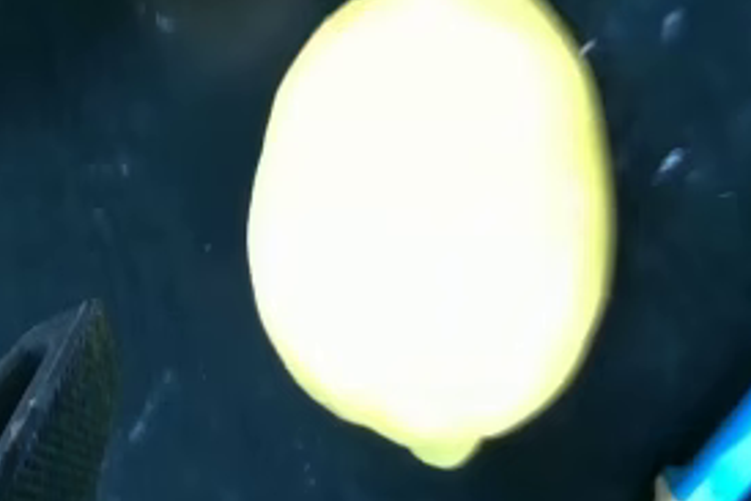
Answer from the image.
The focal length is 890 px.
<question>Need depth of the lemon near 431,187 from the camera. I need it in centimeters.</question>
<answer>About 14 cm from the camera.</answer>
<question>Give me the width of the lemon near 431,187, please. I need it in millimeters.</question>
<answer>It measures about 65 mm.</answer>
